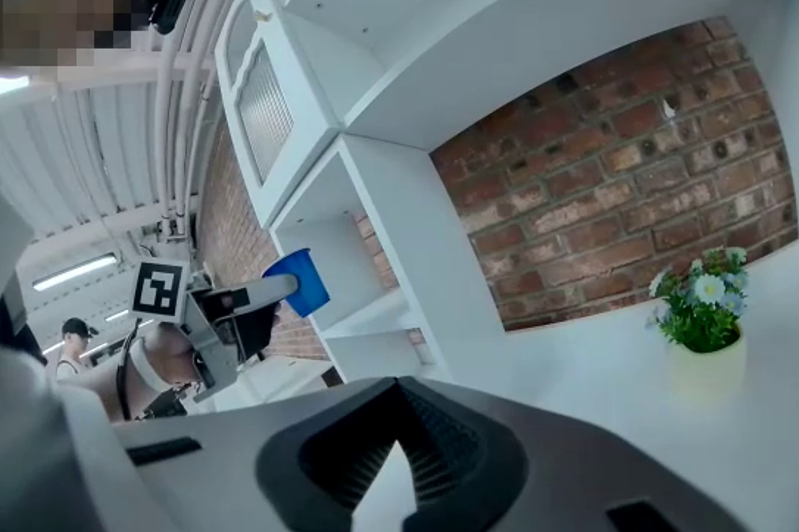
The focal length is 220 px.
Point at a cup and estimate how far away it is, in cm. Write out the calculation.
Position in the image: (303, 281)
Endpoints: (282, 257), (318, 309)
Apparent size = sqrt((318 - 282)^2 + (309 - 257)^2) = 63 px
Actual size ≈ 8.0 cm
Depth = focal length * actual size / apparent size = 220 * 8.0 / 63 = 27.9 cm
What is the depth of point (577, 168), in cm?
34.3
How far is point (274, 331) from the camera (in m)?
1.55
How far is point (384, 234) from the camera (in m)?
0.25
